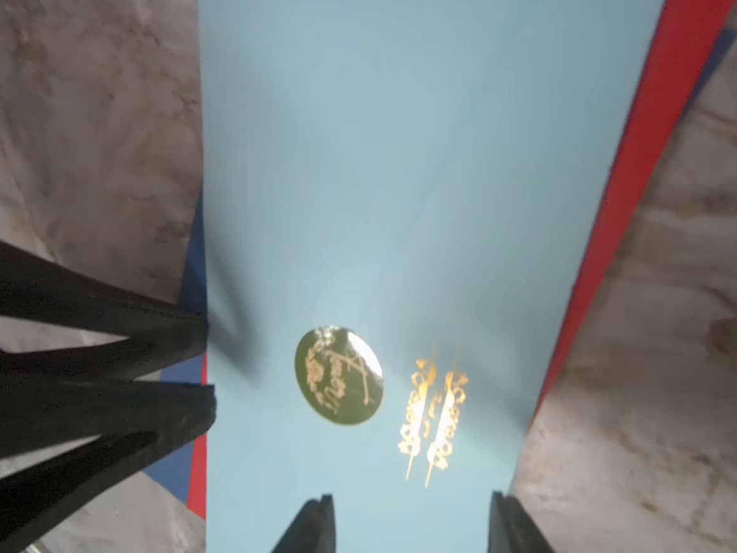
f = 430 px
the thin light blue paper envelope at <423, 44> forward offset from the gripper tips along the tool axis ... 5 cm.
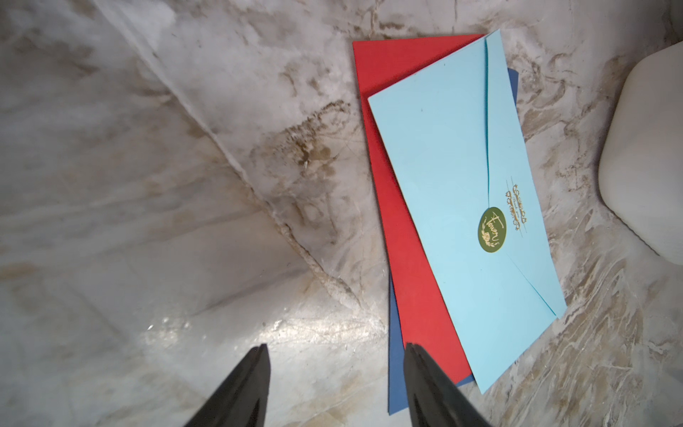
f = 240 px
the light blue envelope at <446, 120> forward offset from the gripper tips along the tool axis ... 11 cm.
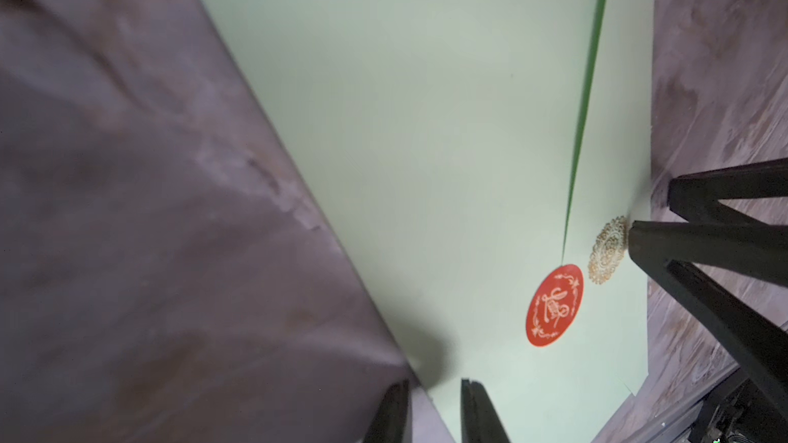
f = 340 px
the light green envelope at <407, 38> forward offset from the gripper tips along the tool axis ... 1 cm.
